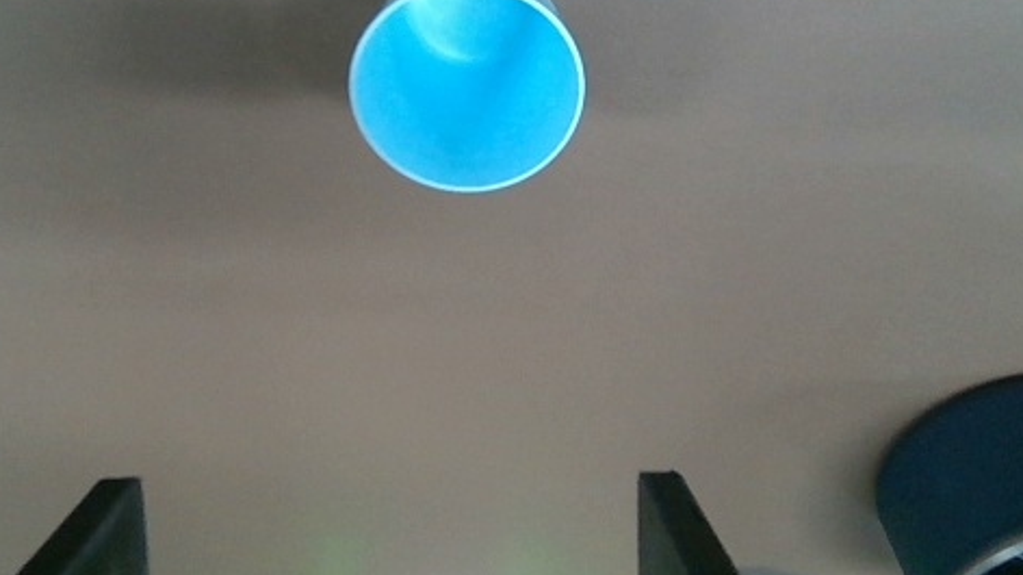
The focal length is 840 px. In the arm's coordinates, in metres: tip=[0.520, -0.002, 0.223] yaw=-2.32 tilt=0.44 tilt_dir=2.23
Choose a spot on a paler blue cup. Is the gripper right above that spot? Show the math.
Paler blue cup: pixel (467, 77)
Going straight down, the gripper lands at: (456, 41)
Offset right in the picture ≈ 0.004 m
Offset up in the picture ≈ -0.014 m
Picture right, in the arm's axes = (cos(yaw), sin(yaw)) = (cos(-2.32), sin(-2.32)) = (-0.681, -0.732)
Picture up, in the arm's axes = (-sin(yaw), cos(yaw)) = (0.732, -0.681)
Move = offset right × picture right + offset up × picture up = 0.004 × (-0.681, -0.732) + (-0.014) × (0.732, -0.681) = (-0.013, 0.007) m
Target = tip + move = (0.520, -0.002) + (-0.013, 0.007) = (0.507, 0.005) m
Length of the move = √((-0.013)² + 0.007²) = 0.015 m
Lined up (within 0.02 m)? 0.015 < 0.02, so yes
